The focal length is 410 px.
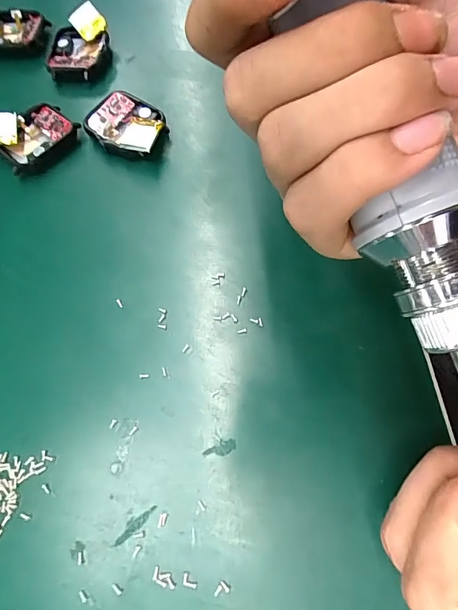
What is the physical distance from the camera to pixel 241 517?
0.173m

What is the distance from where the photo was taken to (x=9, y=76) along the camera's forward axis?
0.916ft

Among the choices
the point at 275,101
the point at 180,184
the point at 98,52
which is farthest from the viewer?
the point at 98,52

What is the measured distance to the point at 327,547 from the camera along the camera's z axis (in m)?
0.169

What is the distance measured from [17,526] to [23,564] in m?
0.015

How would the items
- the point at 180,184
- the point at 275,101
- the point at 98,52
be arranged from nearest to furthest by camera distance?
1. the point at 275,101
2. the point at 180,184
3. the point at 98,52

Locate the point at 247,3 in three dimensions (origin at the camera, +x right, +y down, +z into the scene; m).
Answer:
(0.004, -0.070, 0.092)

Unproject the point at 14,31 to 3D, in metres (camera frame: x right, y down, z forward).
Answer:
(-0.157, -0.200, 0.292)

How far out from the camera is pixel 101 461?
185mm

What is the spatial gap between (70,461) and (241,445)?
3.00 inches

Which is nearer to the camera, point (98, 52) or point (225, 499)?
point (225, 499)

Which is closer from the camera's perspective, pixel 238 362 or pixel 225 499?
pixel 225 499

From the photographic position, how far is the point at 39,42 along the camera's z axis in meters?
0.277

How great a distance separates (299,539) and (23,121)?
274 mm

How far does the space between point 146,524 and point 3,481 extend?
0.066 meters

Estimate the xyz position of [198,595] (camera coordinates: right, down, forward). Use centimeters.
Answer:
(-1.2, 11.3, 16.4)

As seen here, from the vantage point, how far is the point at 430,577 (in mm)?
107

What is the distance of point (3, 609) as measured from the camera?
16.7 cm

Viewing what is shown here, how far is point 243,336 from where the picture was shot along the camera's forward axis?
20.2 cm

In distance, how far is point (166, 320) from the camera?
0.678 feet

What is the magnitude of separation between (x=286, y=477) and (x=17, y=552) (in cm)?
11.5

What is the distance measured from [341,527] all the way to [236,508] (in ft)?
0.143

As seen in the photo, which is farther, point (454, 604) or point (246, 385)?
point (246, 385)
